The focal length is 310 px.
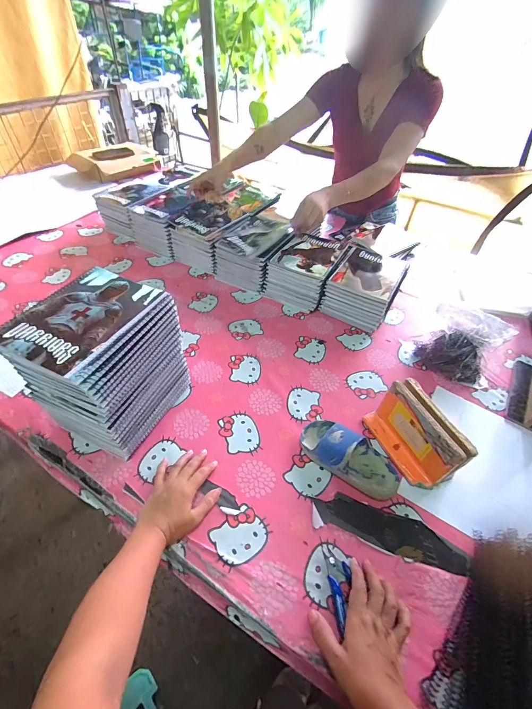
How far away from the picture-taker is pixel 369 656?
362 mm

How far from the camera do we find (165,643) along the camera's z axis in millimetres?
1022

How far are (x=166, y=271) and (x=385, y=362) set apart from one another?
68.2 centimetres

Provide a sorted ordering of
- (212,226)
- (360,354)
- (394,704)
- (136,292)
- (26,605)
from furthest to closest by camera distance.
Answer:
(26,605)
(212,226)
(360,354)
(136,292)
(394,704)

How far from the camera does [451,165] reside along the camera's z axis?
1.601 metres

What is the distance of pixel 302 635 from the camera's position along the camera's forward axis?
406 millimetres

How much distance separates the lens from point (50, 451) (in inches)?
22.10

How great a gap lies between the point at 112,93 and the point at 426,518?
2.195 m

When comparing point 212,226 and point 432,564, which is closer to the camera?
point 432,564

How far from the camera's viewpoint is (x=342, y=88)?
3.423 feet

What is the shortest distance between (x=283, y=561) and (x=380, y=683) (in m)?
0.164

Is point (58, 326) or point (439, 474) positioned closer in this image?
point (58, 326)

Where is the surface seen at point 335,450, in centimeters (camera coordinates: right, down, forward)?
(11.7, 16.2, 53.0)

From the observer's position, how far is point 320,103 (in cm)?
112.3

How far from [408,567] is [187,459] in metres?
0.376

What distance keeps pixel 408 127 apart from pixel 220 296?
2.414 ft

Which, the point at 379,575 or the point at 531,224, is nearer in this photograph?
the point at 379,575

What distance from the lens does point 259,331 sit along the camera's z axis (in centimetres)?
79.4

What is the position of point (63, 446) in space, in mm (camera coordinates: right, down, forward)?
(-363, 164, 564)

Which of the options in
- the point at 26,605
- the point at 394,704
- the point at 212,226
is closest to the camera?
the point at 394,704

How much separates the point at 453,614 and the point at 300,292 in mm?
676

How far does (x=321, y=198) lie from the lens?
0.853 metres

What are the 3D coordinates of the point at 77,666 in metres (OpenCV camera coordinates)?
(-0.141, 0.233, 0.235)
